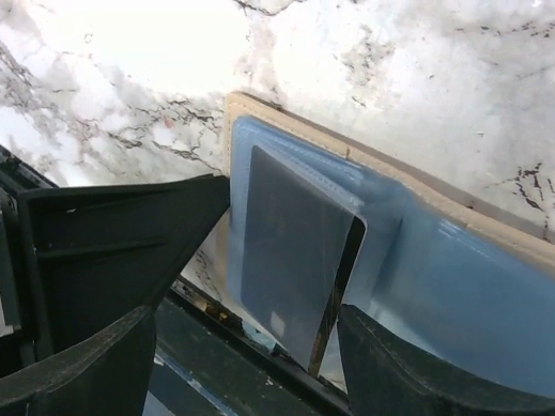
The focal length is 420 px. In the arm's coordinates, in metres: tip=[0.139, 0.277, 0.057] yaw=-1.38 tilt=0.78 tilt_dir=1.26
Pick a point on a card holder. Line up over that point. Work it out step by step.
Card holder: pixel (432, 280)
Going straight down, the gripper lands at: (296, 279)
Gap right in the picture ≈ 0.050 m
Gap up in the picture ≈ 0.017 m
Picture right, in the arm's axes = (cos(yaw), sin(yaw)) = (cos(-1.38), sin(-1.38)) = (0.190, -0.982)
Picture up, in the arm's axes = (-sin(yaw), cos(yaw)) = (0.982, 0.190)
Move = gap right × picture right + gap up × picture up = 0.050 × (0.190, -0.982) + 0.017 × (0.982, 0.190) = (0.026, -0.046) m
Target = tip + move = (0.139, 0.277) + (0.026, -0.046) = (0.165, 0.231) m
Length of the move = √(0.026² + (-0.046)²) = 0.053 m
Lined up before the move (within 0.02 m)? 0.053 ≥ 0.02, so no
